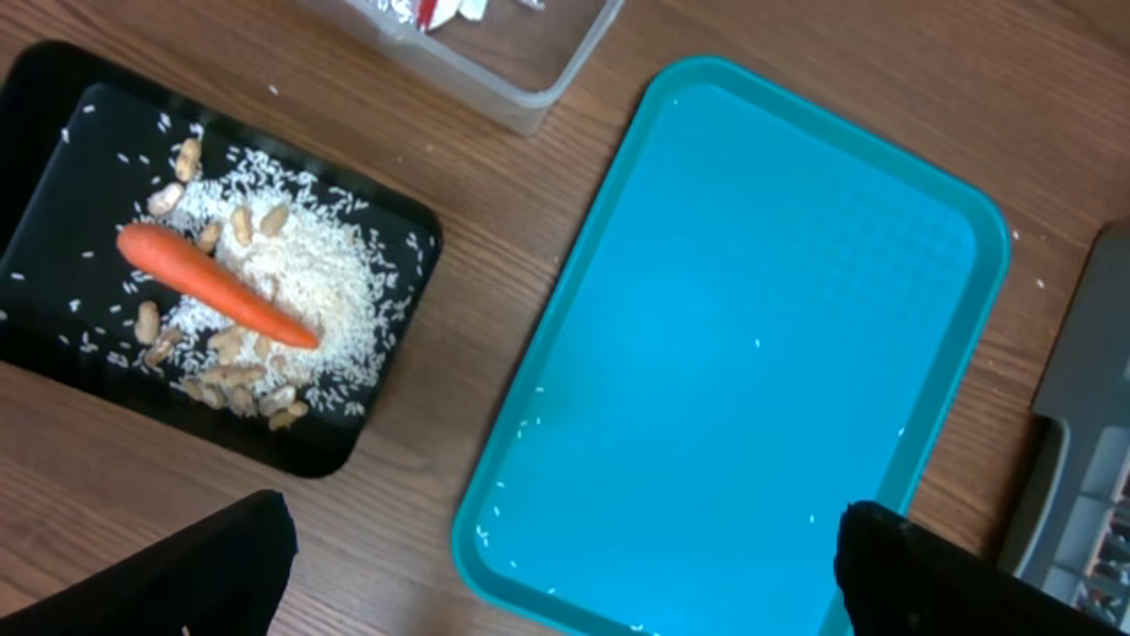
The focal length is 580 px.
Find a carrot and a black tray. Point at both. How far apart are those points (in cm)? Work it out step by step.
Carrot: at (212, 283), depth ≈ 35.5 cm
Black tray: at (53, 106), depth ≈ 35.9 cm
Difference across the image ≈ 15.2 cm
Depth difference = 35.9 - 35.5 = 0.4 cm
Total distance = √(difference across the image² + depth difference²) = √(15.2² + 0.4²) = 15.2 cm
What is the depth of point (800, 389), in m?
0.426
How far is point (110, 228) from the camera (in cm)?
37.2
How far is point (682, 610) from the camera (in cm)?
41.8
